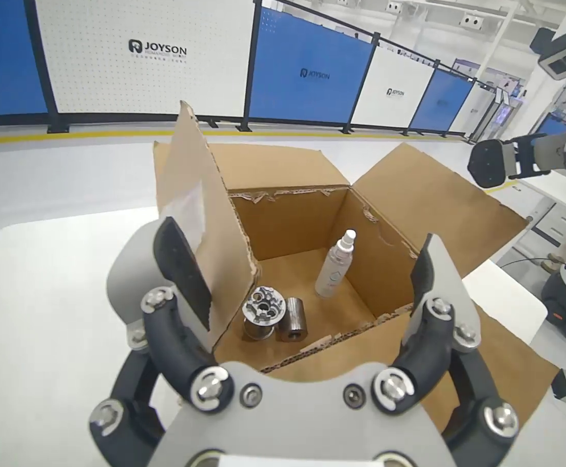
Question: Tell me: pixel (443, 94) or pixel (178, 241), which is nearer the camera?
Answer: pixel (178, 241)

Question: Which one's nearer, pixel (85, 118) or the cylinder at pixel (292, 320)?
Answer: the cylinder at pixel (292, 320)

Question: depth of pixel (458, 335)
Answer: about 7.6 cm

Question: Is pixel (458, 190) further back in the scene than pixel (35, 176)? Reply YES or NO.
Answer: NO

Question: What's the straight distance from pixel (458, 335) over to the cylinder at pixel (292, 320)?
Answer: about 28.9 cm

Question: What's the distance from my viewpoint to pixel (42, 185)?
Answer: about 136.1 cm

